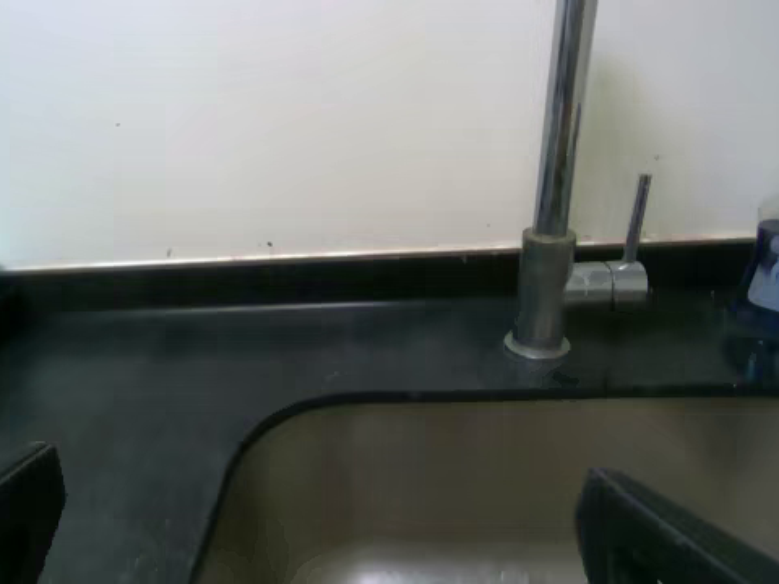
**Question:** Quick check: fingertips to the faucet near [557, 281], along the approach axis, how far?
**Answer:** 28.7 centimeters

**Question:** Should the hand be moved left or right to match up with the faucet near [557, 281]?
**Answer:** Right

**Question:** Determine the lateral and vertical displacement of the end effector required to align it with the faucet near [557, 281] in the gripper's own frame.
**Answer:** 17.2 centimeters right; 10.1 centimeters down

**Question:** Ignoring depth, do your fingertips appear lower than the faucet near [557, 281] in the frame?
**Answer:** Yes

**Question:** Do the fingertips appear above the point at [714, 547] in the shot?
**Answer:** Yes

